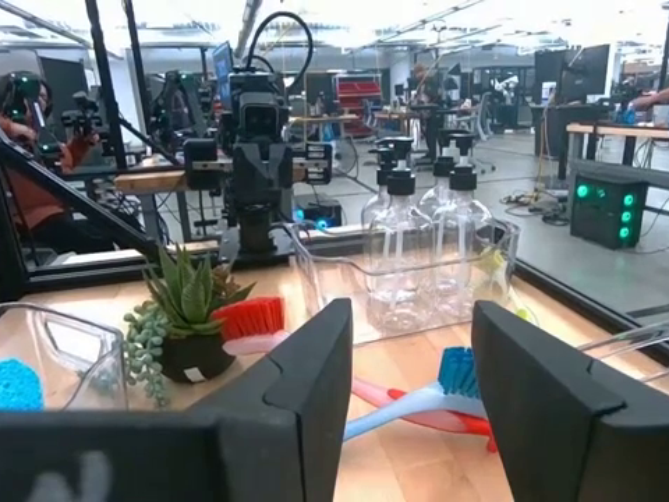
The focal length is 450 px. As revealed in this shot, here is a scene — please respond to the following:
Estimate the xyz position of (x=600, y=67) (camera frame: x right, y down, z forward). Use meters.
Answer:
(2.107, -1.455, 3.426)

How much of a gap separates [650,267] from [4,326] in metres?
3.359

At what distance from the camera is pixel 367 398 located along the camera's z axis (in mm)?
370

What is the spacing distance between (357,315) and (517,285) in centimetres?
24.5

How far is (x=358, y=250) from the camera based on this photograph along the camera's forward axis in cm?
80.9

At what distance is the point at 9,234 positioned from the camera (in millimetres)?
698

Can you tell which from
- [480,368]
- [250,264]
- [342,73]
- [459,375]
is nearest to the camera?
[480,368]

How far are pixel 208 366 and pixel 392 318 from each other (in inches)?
8.05

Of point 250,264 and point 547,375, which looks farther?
point 250,264

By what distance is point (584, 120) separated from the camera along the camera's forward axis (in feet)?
11.260

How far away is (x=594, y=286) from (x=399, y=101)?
3.257m

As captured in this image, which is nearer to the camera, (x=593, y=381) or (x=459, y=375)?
(x=593, y=381)

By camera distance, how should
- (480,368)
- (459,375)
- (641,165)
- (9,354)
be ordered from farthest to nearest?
(641,165) > (9,354) > (459,375) > (480,368)

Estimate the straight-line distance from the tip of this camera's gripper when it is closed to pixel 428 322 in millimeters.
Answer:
430

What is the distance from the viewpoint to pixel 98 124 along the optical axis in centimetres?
251.8

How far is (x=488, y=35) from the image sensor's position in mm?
4765

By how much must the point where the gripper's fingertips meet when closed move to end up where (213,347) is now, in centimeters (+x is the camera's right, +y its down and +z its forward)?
(-12.9, 7.1, 32.0)

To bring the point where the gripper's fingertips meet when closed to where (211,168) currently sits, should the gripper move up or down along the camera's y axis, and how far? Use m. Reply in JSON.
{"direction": "up", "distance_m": 0.122}

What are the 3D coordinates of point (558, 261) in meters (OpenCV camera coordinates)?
(1.553, 0.072, 3.034)

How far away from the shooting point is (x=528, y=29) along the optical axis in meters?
4.562

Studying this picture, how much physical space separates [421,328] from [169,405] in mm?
275

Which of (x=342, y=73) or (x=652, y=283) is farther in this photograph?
(x=342, y=73)

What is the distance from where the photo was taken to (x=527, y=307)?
0.562 metres

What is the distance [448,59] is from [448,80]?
0.730 ft

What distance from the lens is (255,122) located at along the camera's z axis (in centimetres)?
59.3

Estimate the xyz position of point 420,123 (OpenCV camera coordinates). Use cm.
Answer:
(100.0, -148.0, 520.0)

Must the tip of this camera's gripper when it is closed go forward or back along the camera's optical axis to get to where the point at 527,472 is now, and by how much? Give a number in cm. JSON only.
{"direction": "back", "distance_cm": 3.3}
